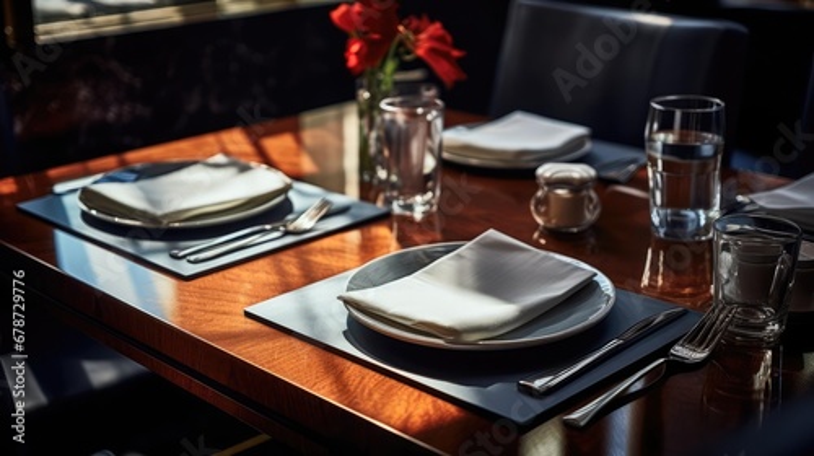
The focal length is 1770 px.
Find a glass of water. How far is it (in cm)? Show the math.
Pixel: (684, 165)
Opposite edges: (684, 240), (686, 95)
Size in pixels = √((686 − 684)² + (240 − 95)²) = 145 px
Physical size ≈ 15.8 cm
Depth = focal length × physical size ÷ size in pixels = 1770 × 15.8 ÷ 145 = 192.9 cm
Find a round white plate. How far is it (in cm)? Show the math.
Pixel: (515, 337)
Opposite edges: (349, 289), (606, 315)
Size in pixels = √((606 − 349)² + (315 − 289)²) = 258 px
Physical size ≈ 24.4 cm
Depth = focal length × physical size ÷ size in pixels = 1770 × 24.4 ÷ 258 = 167.4 cm
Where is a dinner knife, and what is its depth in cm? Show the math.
Pixel: (595, 357)
Opposite edges: (521, 391), (686, 310)
Size in pixels = √((686 − 521)² + (391 − 310)²) = 184 px
Physical size ≈ 15.8 cm
Depth = focal length × physical size ÷ size in pixels = 1770 × 15.8 ÷ 184 = 152.0 cm
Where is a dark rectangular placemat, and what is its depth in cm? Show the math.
Pixel: (468, 367)
Opposite edges: (246, 315), (686, 331)
Size in pixels = √((686 − 246)² + (331 − 315)²) = 440 px
Physical size ≈ 39.6 cm
Depth = focal length × physical size ÷ size in pixels = 1770 × 39.6 ÷ 440 = 159.3 cm
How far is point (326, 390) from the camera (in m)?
1.55
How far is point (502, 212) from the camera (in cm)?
204.4
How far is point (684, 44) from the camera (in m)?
2.45
